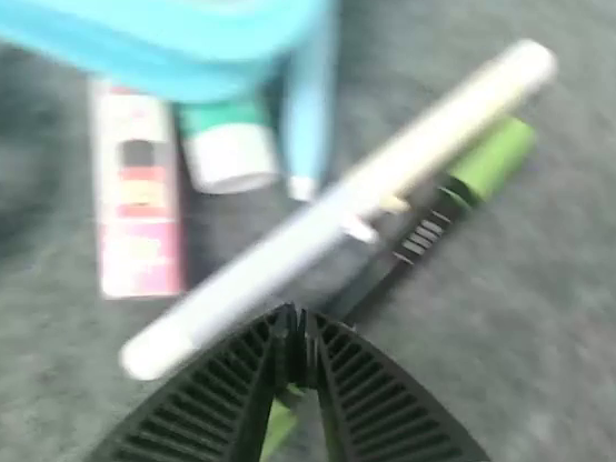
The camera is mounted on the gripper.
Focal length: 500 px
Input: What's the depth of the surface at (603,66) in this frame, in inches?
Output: 5.9
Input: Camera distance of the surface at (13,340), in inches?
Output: 5.0
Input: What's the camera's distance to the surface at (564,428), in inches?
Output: 5.4
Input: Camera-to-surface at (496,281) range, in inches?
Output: 5.5
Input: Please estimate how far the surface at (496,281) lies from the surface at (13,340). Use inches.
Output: 5.0
